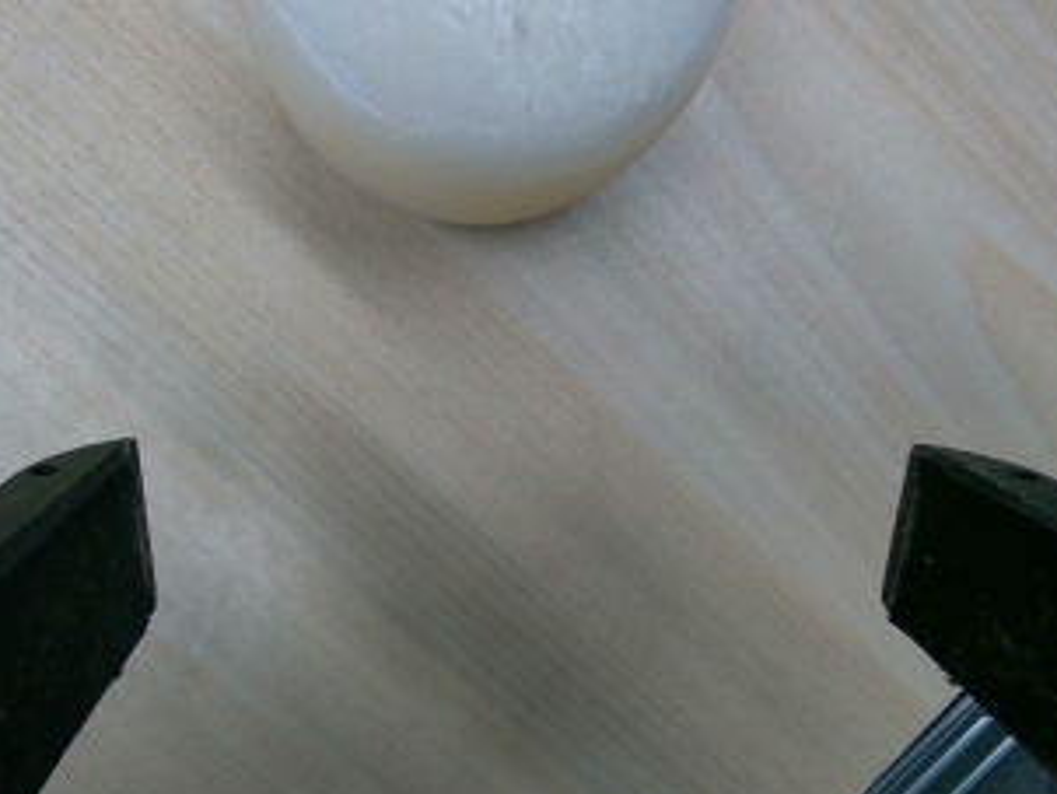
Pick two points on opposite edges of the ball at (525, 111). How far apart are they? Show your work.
Physical size ≈ 5.0 cm
Opposite edges: (288, 111), (677, 111)
Apparent size = 677 - 288 = 389 px
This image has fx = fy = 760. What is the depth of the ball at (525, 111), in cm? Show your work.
Depth = focal length * physical size / apparent size = 760 * 5.0 / 389 = 9.8 cm
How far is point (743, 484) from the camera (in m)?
0.138
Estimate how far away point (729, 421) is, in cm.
13.6
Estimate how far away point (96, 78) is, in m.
0.122
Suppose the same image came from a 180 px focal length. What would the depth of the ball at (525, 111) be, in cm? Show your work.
Depth = focal length * physical size / apparent size = 180 * 5.0 / 389 = 2.3 cm
